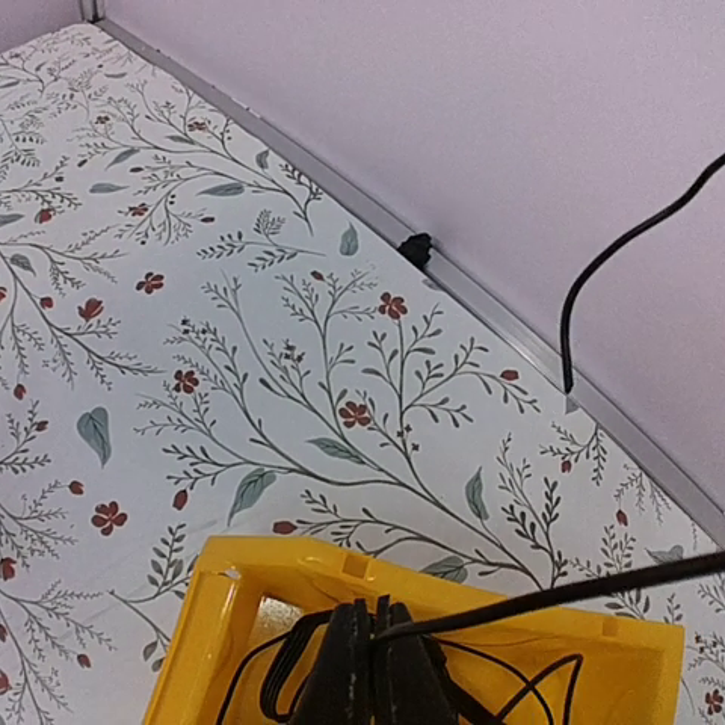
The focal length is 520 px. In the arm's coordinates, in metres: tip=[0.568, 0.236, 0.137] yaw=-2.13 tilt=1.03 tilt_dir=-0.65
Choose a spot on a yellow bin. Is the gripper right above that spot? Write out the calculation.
Yellow bin: at (252, 582)
Where the gripper would land: (326, 643)
Error right in the image ≈ -0.030 m
Error up in the image ≈ 0.021 m
Image right, in the arm's axes = (cos(yaw), sin(yaw)) = (cos(-2.13), sin(-2.13)) = (-0.531, -0.848)
Image up, in the arm's axes = (-sin(yaw), cos(yaw)) = (0.848, -0.531)
Move = error right * image right + error up * image up = -0.030 * (-0.531, -0.848) + 0.021 * (0.848, -0.531) = (0.034, 0.014) m
Goal = tip + move = (0.568, 0.236) + (0.034, 0.014) = (0.602, 0.250) m
Distance to move = sqrt(0.034^2 + 0.014^2) = 0.037 m
Lined up (within 0.02 m)? 0.037 >= 0.02, so no
